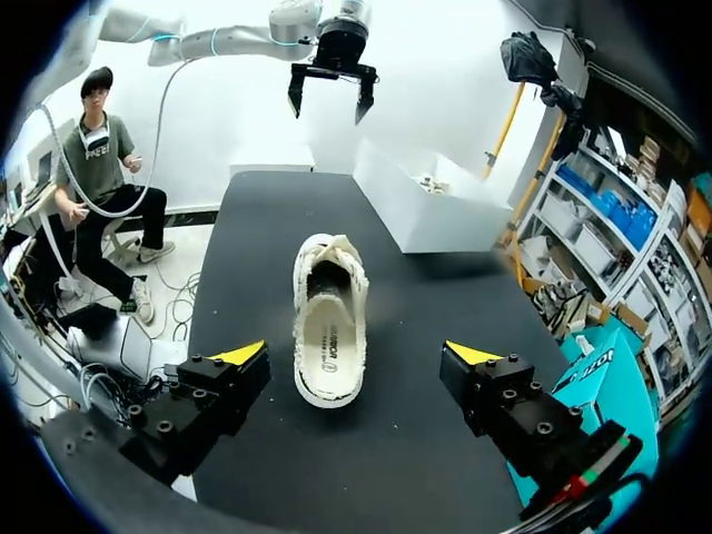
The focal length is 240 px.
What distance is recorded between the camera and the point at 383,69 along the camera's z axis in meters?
1.090

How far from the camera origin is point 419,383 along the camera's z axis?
0.271 metres

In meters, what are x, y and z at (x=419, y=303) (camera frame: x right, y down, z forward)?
(0.103, 0.065, 0.380)

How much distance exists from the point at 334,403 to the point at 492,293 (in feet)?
1.315

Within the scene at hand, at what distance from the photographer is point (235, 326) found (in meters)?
0.273

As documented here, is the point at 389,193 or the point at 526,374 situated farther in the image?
the point at 389,193

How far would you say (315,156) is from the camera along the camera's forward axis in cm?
144.1

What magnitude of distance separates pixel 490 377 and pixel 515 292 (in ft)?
1.712

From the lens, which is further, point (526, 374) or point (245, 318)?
point (245, 318)

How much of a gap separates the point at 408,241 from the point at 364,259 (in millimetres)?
101

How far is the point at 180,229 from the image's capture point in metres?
1.420

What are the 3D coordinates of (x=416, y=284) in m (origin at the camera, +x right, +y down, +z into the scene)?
(0.105, 0.035, 0.412)

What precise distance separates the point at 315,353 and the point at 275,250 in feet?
0.734

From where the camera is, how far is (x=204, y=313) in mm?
273

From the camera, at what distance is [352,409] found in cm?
23.1

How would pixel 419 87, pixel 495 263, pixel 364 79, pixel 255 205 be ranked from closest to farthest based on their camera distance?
pixel 364 79, pixel 255 205, pixel 495 263, pixel 419 87

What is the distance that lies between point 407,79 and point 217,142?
1309mm

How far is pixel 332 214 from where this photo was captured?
0.521m

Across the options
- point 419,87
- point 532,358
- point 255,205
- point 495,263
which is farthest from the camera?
point 419,87

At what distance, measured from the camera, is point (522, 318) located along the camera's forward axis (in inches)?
15.95

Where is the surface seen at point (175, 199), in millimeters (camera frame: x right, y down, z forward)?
(-1412, -500, 1353)

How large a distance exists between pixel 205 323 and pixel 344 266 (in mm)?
207

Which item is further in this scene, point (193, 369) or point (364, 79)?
point (364, 79)
